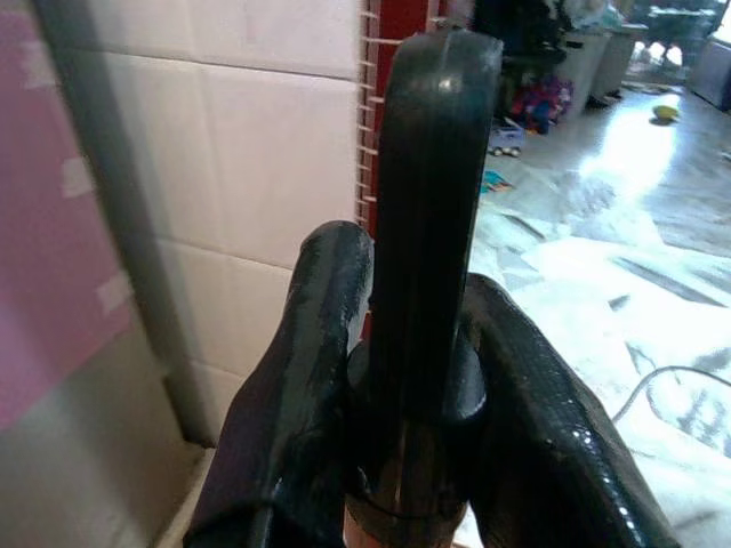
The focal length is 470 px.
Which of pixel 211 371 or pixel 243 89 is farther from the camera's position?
pixel 211 371

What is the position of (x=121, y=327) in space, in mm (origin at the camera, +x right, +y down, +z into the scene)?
(-295, 66, 565)

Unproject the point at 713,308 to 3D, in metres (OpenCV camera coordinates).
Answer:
(1.020, 0.107, 1.354)

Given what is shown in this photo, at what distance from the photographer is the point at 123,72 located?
1.747 feet

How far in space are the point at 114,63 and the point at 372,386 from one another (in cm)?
60.3

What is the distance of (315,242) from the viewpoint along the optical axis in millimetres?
94

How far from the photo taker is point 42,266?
45.0 centimetres

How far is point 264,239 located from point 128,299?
0.179 meters

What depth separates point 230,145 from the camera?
1.756 ft

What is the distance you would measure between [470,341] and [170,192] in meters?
0.603

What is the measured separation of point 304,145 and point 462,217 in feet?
1.533

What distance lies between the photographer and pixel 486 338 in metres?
0.073

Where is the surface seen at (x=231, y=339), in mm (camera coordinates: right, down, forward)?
(-206, 104, 719)

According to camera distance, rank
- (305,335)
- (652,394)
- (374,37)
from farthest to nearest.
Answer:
1. (652,394)
2. (374,37)
3. (305,335)

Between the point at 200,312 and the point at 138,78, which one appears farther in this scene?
the point at 200,312

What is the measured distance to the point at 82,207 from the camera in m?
0.484

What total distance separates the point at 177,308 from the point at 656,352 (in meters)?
1.161

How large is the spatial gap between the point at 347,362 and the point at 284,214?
50.5 cm

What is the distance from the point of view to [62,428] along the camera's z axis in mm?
509

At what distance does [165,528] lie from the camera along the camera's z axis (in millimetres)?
748

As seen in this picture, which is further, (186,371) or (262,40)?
(186,371)

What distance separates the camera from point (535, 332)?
0.071 metres

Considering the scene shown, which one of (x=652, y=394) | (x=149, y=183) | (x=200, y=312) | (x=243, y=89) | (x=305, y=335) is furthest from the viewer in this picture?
(x=652, y=394)
